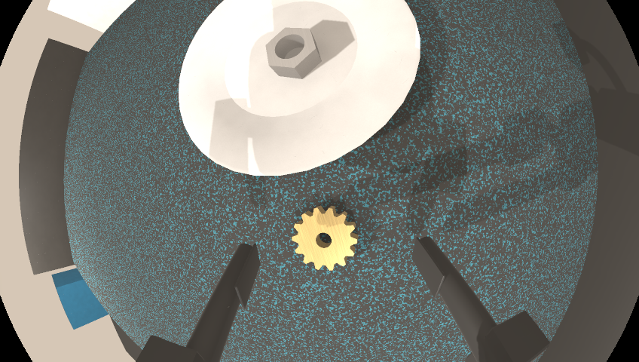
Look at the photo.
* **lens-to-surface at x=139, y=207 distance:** 21.9 cm
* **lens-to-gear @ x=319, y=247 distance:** 14.9 cm
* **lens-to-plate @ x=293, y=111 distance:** 16.0 cm
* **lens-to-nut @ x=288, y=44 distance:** 15.1 cm
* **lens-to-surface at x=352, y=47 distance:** 14.9 cm
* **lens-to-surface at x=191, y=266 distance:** 19.5 cm
